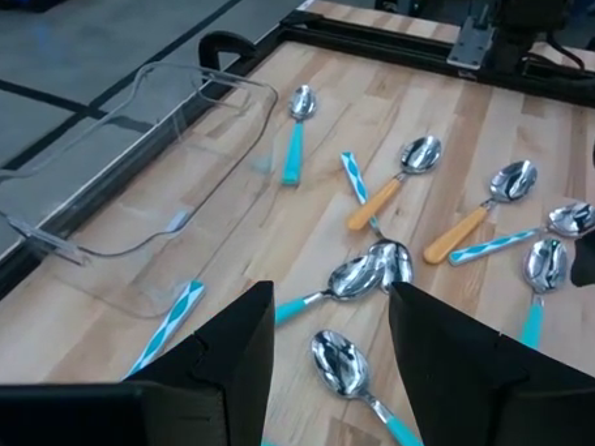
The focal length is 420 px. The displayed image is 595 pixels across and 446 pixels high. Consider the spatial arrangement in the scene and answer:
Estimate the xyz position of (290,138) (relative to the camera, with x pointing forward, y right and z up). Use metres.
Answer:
(0.555, -0.009, 0.110)

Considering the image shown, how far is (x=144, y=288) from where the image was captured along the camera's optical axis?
39.9cm

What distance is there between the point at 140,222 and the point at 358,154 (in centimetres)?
27.3

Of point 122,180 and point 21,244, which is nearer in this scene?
point 21,244

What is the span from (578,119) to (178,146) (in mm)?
552

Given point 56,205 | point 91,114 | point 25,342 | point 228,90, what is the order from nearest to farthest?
point 25,342 < point 56,205 < point 228,90 < point 91,114

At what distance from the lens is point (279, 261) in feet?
1.39

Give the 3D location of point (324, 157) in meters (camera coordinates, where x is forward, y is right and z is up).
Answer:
(0.533, 0.034, 0.083)

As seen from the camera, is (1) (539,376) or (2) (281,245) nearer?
(1) (539,376)

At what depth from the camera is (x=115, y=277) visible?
40.7cm

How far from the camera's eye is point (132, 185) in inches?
19.46

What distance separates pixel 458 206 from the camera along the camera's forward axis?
475 millimetres

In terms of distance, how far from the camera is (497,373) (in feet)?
0.20

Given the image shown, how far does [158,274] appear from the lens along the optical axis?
16.09 inches

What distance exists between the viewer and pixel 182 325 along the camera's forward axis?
37.5 cm

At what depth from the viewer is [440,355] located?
3.03 inches

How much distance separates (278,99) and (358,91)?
121 millimetres

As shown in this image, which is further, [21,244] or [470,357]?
[21,244]

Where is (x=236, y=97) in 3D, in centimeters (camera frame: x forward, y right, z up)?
(61.6, -8.8, 18.3)

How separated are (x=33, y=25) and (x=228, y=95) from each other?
9.429ft

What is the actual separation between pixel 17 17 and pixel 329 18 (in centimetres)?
297.1

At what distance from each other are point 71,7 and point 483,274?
11.180 feet

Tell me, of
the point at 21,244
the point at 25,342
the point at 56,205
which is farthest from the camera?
the point at 56,205
